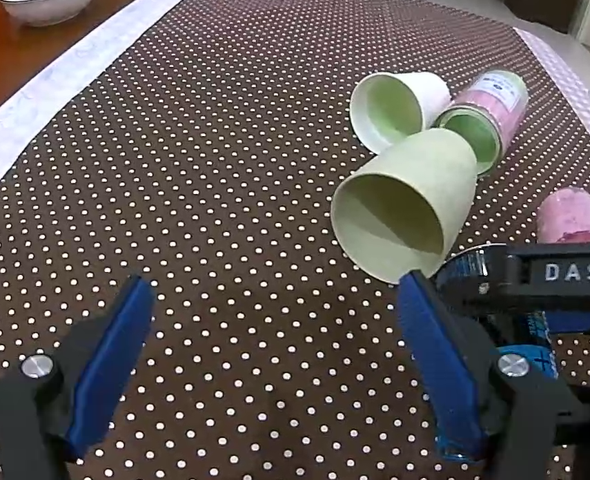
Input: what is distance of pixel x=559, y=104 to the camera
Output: 19.1 in
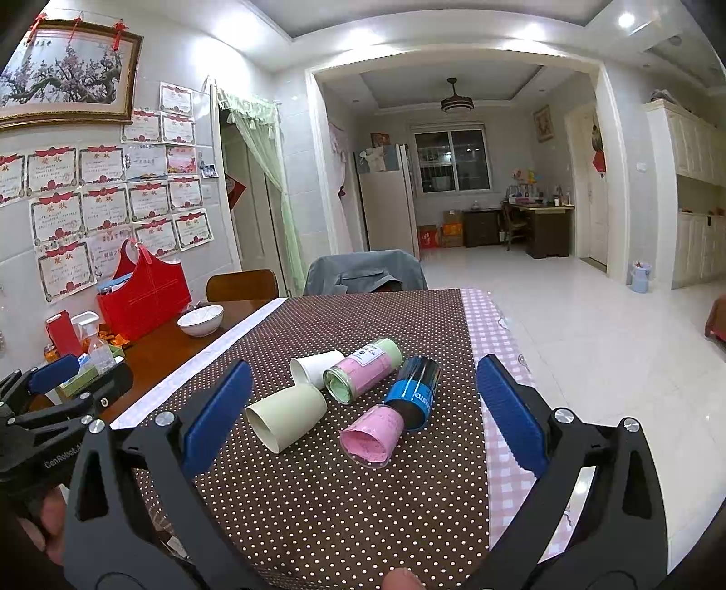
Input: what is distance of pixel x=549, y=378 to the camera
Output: 51.2 in
